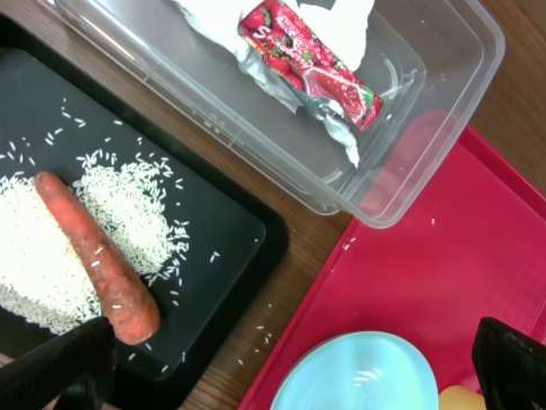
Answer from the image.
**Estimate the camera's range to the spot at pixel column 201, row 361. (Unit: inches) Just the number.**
12.5

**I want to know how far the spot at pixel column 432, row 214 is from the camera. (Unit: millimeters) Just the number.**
379

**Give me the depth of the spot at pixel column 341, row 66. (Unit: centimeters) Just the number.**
31.2

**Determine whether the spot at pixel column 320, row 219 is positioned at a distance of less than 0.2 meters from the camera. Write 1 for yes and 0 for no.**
0

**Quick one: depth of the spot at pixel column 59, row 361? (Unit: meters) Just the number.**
0.076

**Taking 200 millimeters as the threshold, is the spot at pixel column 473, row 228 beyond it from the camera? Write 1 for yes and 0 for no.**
1

